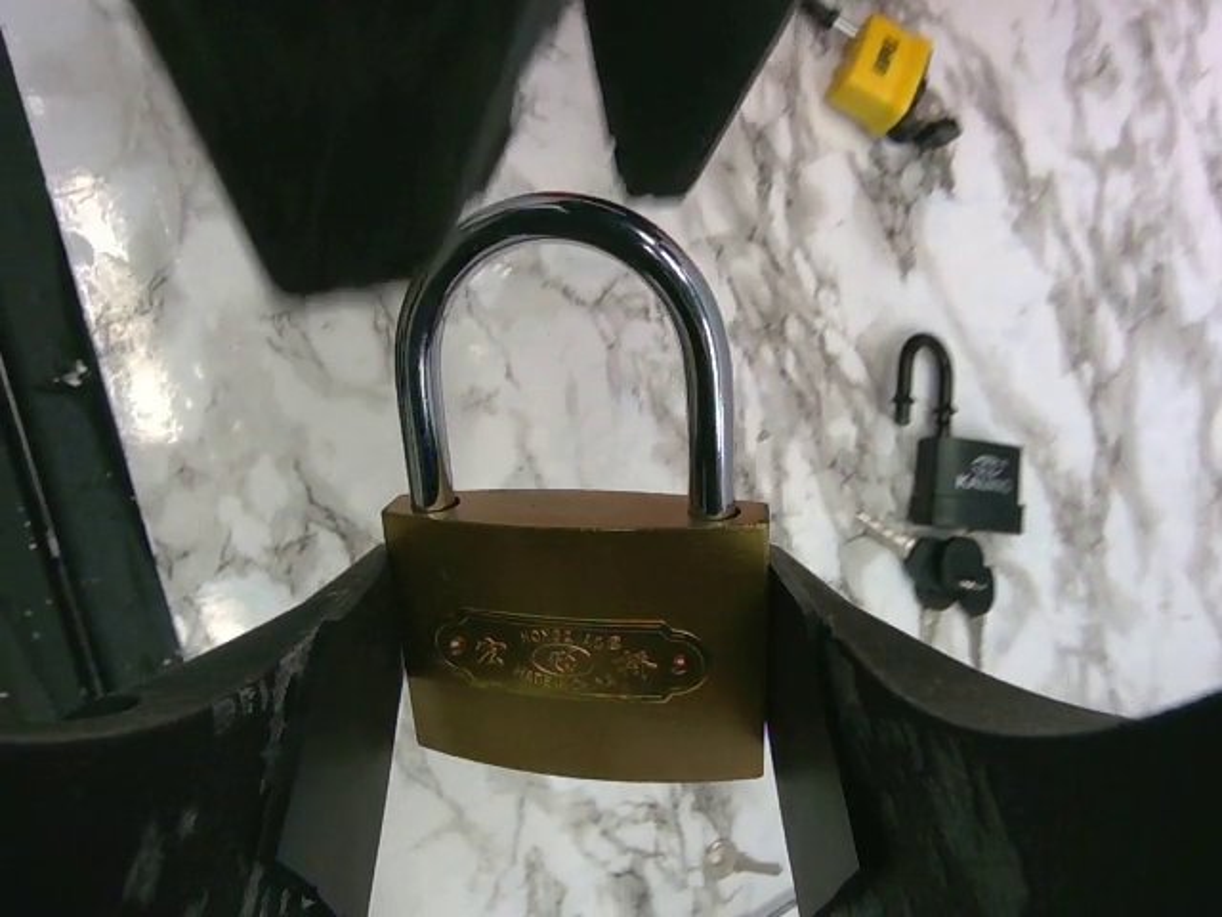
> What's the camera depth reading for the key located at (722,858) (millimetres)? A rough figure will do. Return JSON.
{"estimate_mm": 373}
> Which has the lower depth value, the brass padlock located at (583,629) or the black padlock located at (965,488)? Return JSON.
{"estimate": "brass padlock"}
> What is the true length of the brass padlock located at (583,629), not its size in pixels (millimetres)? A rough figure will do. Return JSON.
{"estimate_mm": 98}
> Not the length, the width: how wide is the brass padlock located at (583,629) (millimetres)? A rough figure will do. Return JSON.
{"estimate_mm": 55}
